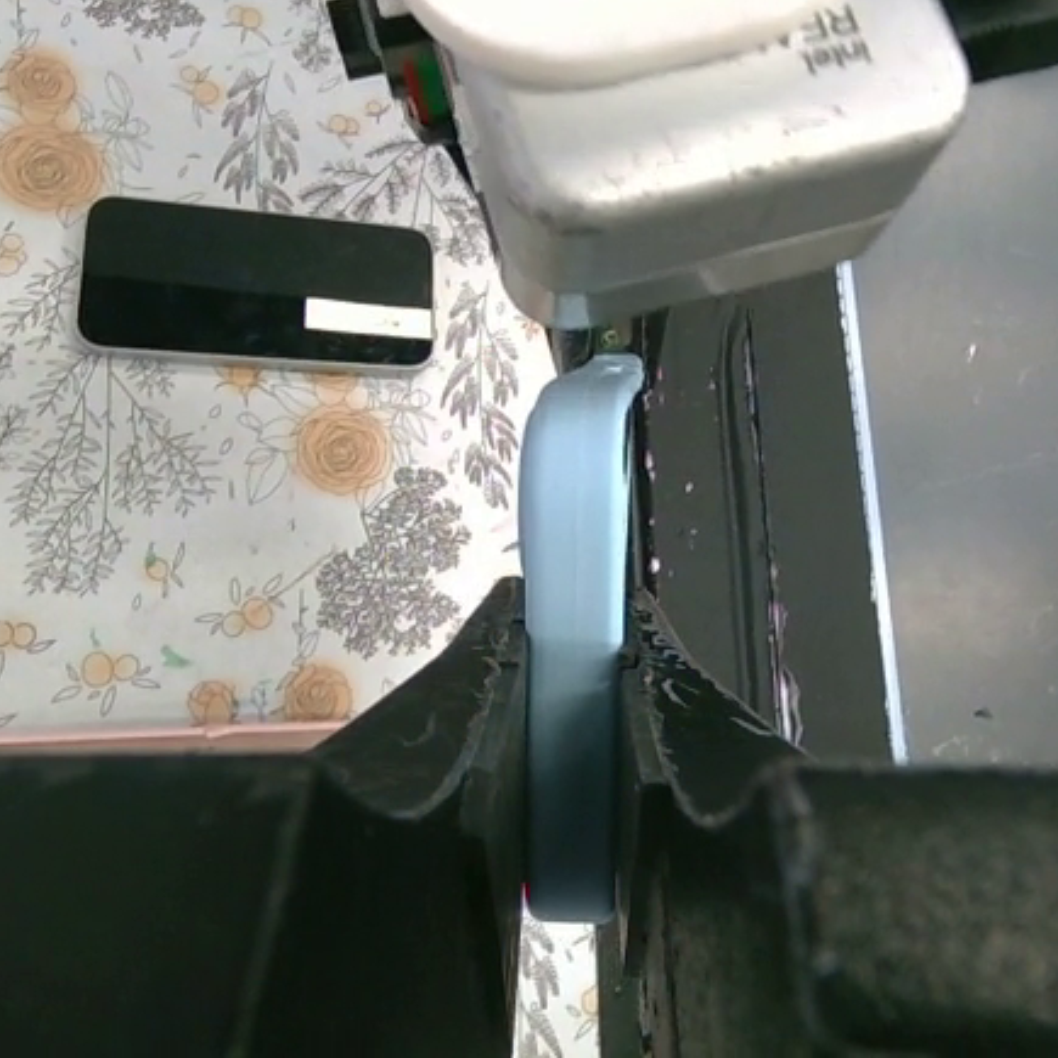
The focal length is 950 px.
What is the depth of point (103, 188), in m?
0.405
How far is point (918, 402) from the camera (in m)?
0.518
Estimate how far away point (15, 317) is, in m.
0.380
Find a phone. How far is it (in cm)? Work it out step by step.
Location: (181, 280)
Edge pixels: (84, 271), (432, 307)
Span in the image = √((432 - 84)² + (307 - 271)²) = 350 px
Actual span ≈ 14.4 cm
Depth = focal length · actual span / span in the image = 950 · 14.4 / 350 = 39.1 cm
